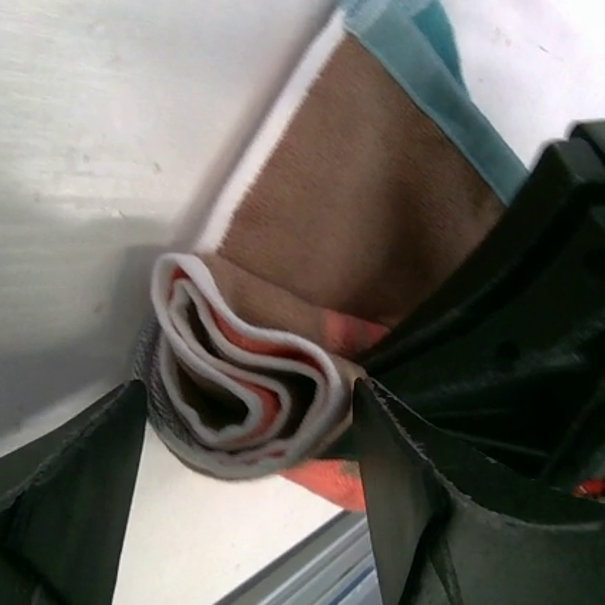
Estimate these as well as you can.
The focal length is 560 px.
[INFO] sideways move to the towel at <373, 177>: 4.1 cm to the right
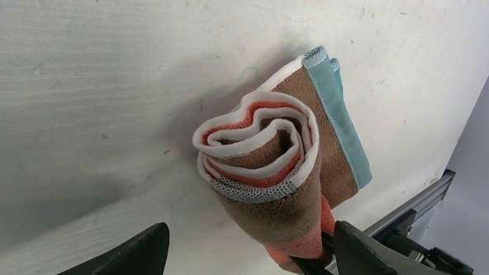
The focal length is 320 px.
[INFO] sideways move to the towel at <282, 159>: 1.4 cm to the right
